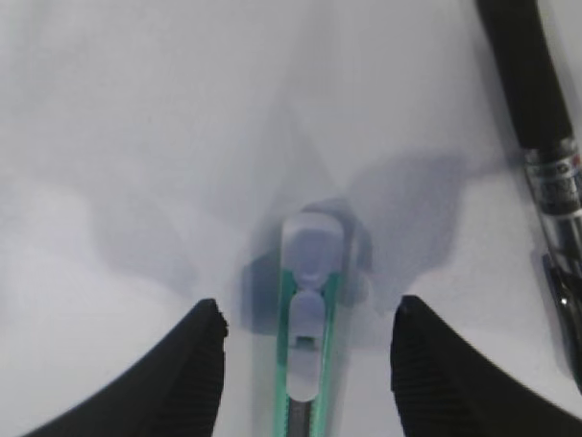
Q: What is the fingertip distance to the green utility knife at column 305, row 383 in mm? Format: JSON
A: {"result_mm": 21}
